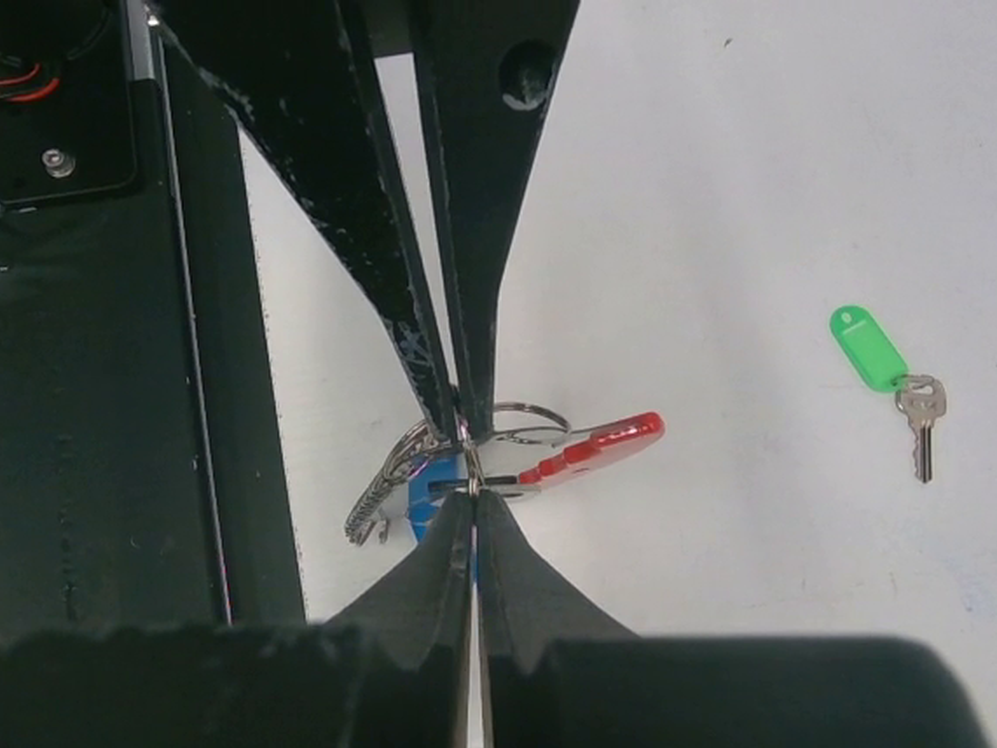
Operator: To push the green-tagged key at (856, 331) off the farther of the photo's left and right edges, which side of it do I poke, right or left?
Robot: right
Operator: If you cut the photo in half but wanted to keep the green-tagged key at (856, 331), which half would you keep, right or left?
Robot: right
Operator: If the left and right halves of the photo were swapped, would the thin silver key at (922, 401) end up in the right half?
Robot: no
